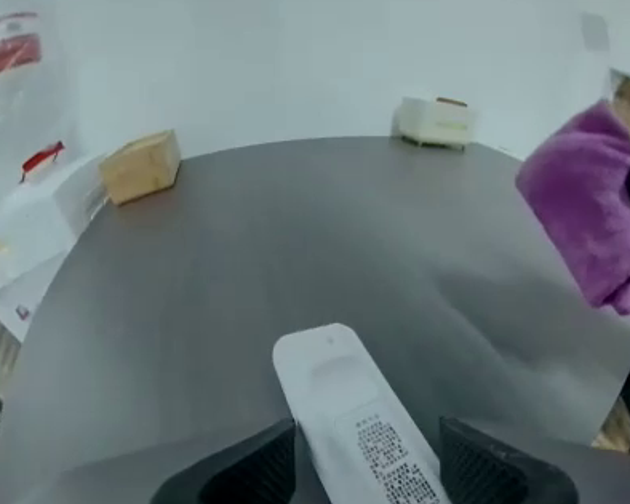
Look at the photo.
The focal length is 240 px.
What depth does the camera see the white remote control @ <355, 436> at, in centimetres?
7.7 cm

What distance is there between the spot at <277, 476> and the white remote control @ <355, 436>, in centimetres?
3.4 cm

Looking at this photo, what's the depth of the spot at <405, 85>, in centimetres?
68.2 cm

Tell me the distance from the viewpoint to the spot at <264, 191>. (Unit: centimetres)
35.8 cm

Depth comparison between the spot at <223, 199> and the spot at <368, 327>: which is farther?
The spot at <223, 199>

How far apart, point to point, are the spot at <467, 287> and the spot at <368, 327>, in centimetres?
9.6 cm

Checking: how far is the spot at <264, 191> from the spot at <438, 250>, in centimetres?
25.3 cm

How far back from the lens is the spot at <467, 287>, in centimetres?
17.1 cm

